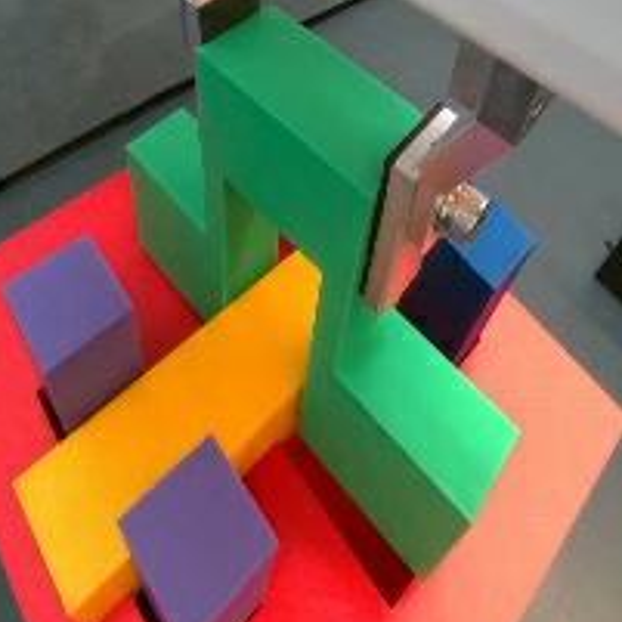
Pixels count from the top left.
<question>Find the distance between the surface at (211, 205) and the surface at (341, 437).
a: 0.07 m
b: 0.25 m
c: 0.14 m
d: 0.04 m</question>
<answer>a</answer>
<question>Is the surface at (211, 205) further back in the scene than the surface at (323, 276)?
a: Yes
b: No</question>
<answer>a</answer>
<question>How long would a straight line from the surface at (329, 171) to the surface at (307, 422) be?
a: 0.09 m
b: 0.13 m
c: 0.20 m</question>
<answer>a</answer>
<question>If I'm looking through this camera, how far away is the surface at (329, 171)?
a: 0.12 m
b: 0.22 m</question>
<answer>a</answer>
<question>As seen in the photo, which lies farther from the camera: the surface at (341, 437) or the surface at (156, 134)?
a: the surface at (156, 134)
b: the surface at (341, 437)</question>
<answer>a</answer>
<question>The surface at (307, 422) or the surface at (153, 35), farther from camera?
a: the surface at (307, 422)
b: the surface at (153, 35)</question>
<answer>b</answer>
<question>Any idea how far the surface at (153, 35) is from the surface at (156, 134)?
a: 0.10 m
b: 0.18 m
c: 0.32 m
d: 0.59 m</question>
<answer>b</answer>
